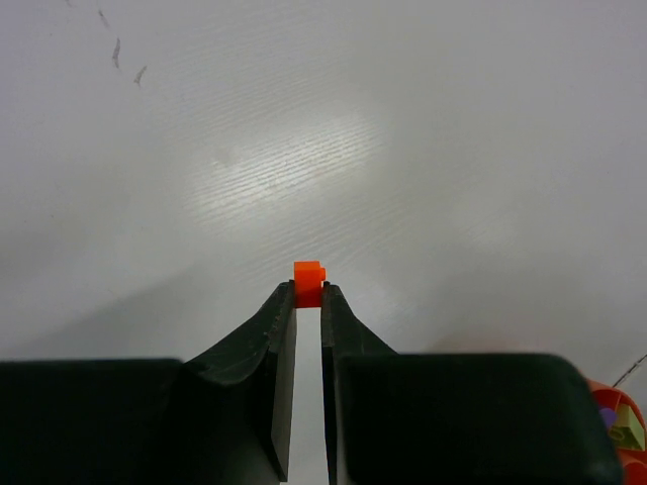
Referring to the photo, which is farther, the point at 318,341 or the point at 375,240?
the point at 375,240

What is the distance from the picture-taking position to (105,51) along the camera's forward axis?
0.786 feet

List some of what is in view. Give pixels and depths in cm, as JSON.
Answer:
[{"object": "orange-red brick", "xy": [308, 275], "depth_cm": 15.2}]

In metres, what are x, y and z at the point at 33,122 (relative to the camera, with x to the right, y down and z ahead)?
(-0.170, -0.069, 0.226)

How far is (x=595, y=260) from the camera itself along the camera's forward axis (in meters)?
0.440

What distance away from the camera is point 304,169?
0.295 m

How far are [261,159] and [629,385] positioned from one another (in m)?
0.504

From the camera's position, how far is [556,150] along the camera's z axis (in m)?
0.407

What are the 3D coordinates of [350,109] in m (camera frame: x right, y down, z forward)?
(0.018, -0.104, 0.309)

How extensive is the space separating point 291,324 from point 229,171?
0.193m

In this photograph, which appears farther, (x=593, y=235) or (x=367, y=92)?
(x=593, y=235)

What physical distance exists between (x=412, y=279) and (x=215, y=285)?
16.4cm

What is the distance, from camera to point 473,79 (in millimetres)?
358

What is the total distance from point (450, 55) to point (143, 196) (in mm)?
281

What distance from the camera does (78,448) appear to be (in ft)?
0.097

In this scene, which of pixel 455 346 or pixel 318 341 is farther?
pixel 455 346

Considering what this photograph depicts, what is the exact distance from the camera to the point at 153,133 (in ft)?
0.828

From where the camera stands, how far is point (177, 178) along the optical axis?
0.259 m
